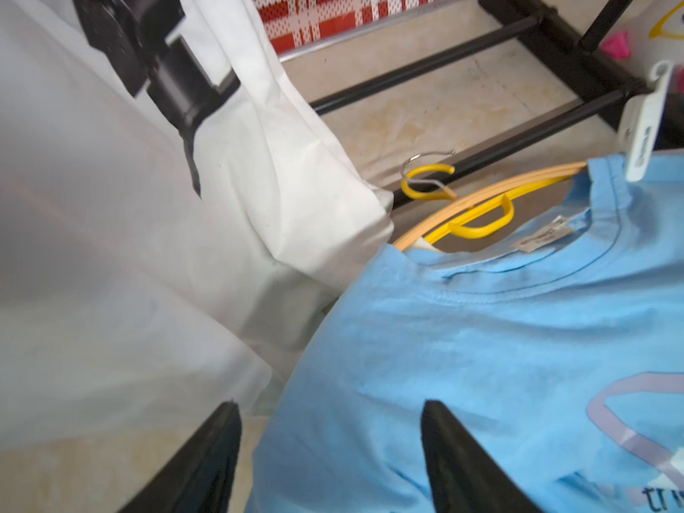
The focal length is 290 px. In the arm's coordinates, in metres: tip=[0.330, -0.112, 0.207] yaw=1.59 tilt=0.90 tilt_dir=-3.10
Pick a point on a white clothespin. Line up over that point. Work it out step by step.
White clothespin: at (641, 116)
Spot straight below the gripper: (331, 408)
Error right in the picture ≈ 0.233 m
Error up in the picture ≈ 0.184 m
Picture right, in the arm's axes = (cos(yaw), sin(yaw)) = (cos(1.59), sin(1.59)) = (-0.019, 1.000)
Picture up, in the arm's axes = (-sin(yaw), cos(yaw)) = (-1.000, -0.019)
Move = error right × picture right + error up × picture up = 0.233 × (-0.019, 1.000) + 0.184 × (-1.000, -0.019) = (-0.188, 0.230) m
Goal = tip + move = (0.330, -0.112) + (-0.188, 0.230) = (0.142, 0.118) m
Distance to move = √((-0.188)² + 0.230²) = 0.297 m
Lined up to begin with (within 0.02 m)? 0.297 ≥ 0.02, so no
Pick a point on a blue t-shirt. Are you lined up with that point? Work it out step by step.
Blue t-shirt: at (567, 344)
Spot straight below the gripper: (331, 408)
Error right in the picture ≈ 0.131 m
Error up in the picture ≈ 0.029 m
Picture right, in the arm's axes = (cos(yaw), sin(yaw)) = (cos(1.59), sin(1.59)) = (-0.019, 1.000)
Picture up, in the arm's axes = (-sin(yaw), cos(yaw)) = (-1.000, -0.019)
Move = error right × picture right + error up × picture up = 0.131 × (-0.019, 1.000) + 0.029 × (-1.000, -0.019) = (-0.031, 0.130) m
Goal = tip + move = (0.330, -0.112) + (-0.031, 0.130) = (0.299, 0.018) m
Distance to move = √((-0.031)² + 0.130²) = 0.134 m
Lined up (within 0.02 m)? 0.134 ≥ 0.02, so no
